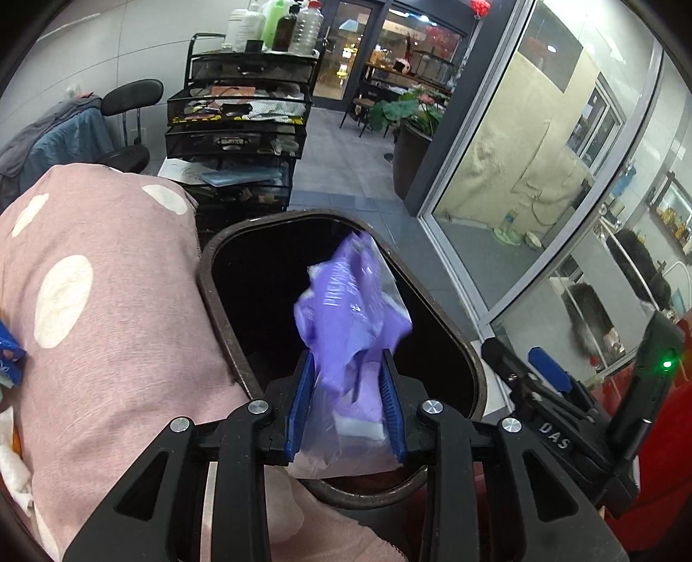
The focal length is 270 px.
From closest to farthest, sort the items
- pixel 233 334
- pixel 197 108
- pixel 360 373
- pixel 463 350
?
pixel 360 373 < pixel 233 334 < pixel 463 350 < pixel 197 108

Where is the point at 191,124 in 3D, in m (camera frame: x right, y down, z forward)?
(-0.341, -0.363, 0.425)

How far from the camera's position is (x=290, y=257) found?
34.2 cm

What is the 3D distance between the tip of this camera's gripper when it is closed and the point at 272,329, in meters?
0.34

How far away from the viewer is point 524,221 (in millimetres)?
1780

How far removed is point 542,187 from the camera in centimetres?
151.8

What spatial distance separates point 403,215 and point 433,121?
87.5cm

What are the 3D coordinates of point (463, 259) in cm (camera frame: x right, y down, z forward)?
(65.0, -17.3, 138.3)

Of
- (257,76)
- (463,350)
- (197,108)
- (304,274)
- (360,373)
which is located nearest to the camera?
(360,373)

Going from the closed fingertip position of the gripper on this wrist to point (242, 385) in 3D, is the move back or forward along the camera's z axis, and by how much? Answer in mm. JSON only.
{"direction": "forward", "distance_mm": 39}

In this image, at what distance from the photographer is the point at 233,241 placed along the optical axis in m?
0.26

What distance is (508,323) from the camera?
104.5 cm

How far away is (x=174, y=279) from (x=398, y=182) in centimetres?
204.0

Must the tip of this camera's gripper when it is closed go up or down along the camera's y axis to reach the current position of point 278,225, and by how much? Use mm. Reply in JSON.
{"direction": "up", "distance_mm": 109}

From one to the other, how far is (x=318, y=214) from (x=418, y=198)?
141.0 centimetres

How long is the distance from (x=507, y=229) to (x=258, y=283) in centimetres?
209.0

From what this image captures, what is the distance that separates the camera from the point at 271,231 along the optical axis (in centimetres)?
29.3

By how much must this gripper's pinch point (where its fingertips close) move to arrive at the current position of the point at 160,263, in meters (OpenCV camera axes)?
(-0.146, -0.056, 0.040)

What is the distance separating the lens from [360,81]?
291.2 centimetres

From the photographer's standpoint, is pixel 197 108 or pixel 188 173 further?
pixel 188 173

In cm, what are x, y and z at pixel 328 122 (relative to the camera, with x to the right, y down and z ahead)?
(-25.3, -221.4, 299.7)

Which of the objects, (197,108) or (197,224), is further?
(197,224)

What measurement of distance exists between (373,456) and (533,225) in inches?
96.66

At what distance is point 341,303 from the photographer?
0.12 metres

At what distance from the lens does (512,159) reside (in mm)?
1308

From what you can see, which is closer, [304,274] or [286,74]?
[304,274]

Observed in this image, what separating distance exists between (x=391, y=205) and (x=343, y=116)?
8.432ft
